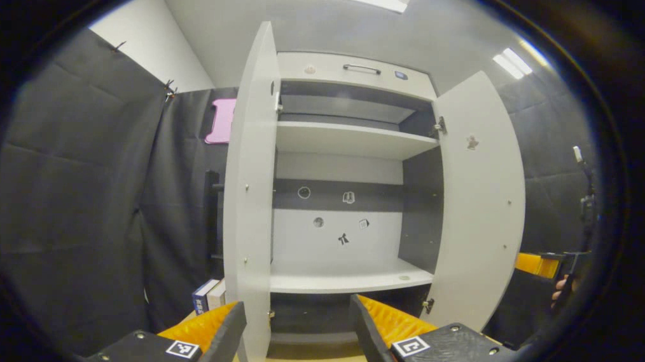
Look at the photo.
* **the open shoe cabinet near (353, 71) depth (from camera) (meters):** 0.39
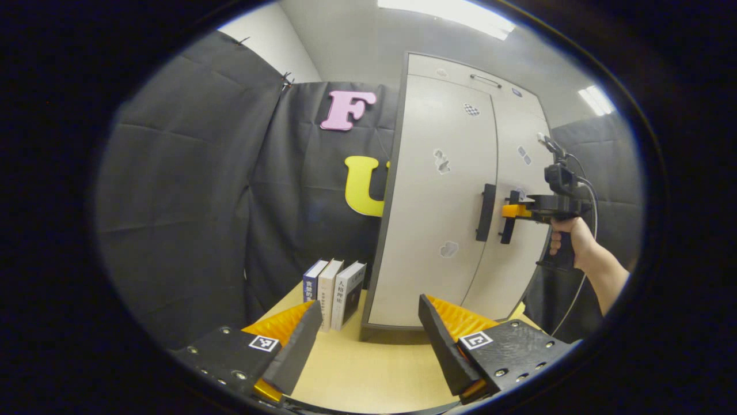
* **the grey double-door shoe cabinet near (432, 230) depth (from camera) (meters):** 0.45
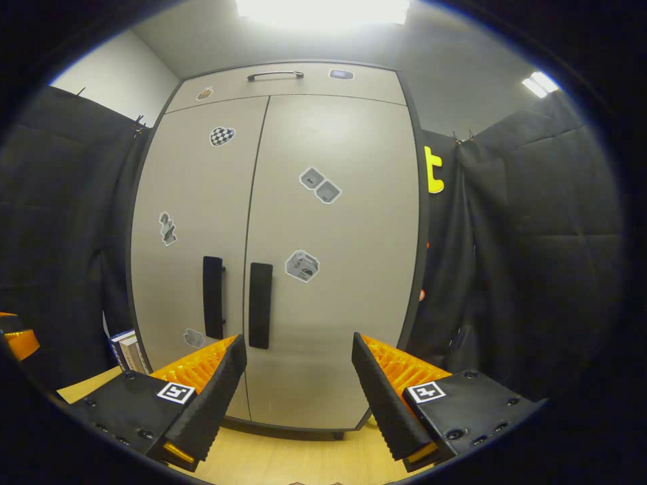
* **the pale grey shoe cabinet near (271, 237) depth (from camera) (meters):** 0.31
